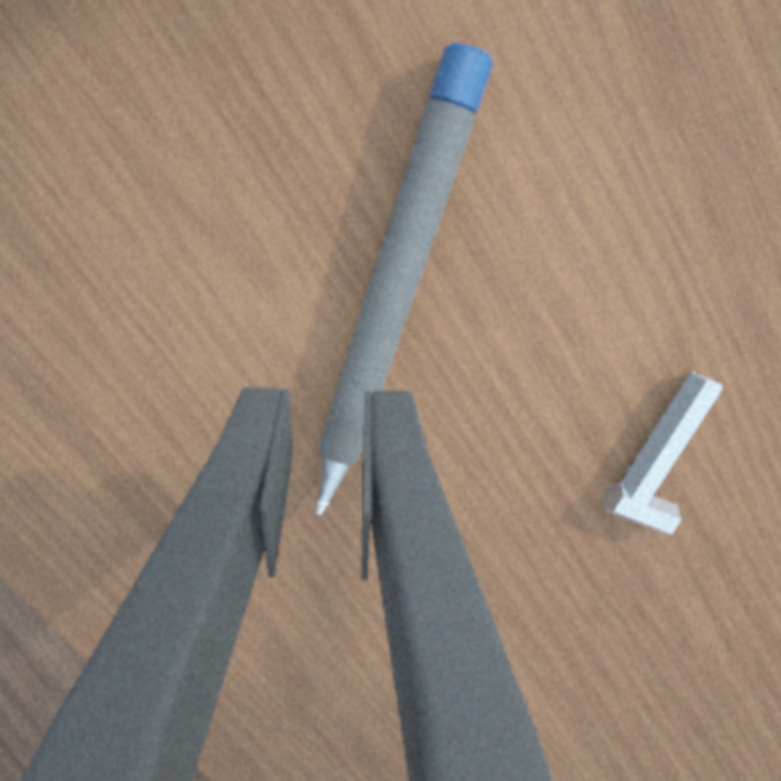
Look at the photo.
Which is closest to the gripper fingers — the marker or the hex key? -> marker
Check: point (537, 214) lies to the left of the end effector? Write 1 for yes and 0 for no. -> 0
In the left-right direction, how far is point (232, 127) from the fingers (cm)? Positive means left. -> 2.5
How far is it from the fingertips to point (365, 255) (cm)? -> 4.9
